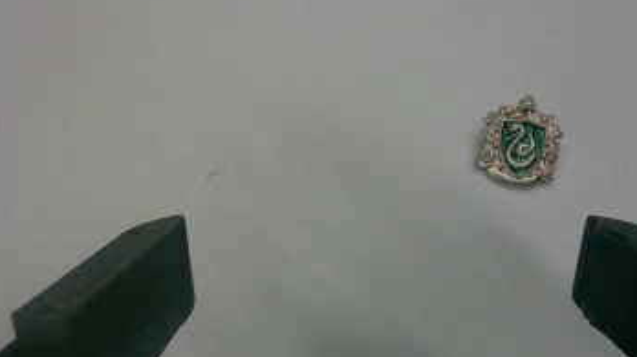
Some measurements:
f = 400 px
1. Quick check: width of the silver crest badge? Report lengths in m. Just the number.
0.030
